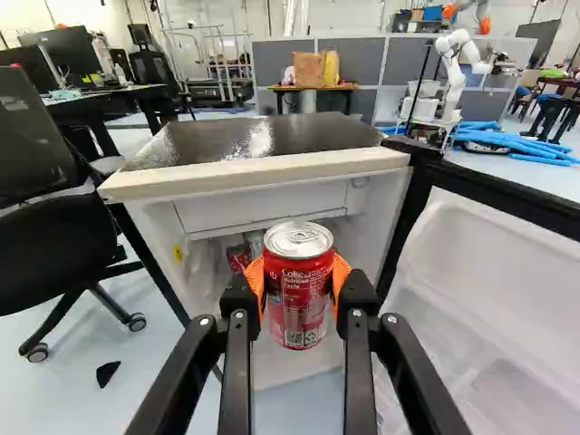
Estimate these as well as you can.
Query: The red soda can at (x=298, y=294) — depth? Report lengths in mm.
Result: Looks like 162 mm.
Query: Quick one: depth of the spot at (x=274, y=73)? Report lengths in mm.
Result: Estimated at 2934 mm.
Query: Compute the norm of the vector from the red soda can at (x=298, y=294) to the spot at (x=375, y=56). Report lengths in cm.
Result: Looks like 343.1 cm.
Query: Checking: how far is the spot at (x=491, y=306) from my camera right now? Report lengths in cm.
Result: About 28.7 cm from the camera.
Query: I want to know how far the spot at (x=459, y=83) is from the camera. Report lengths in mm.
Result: Depth: 2159 mm.
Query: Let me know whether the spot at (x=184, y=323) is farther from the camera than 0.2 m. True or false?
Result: True
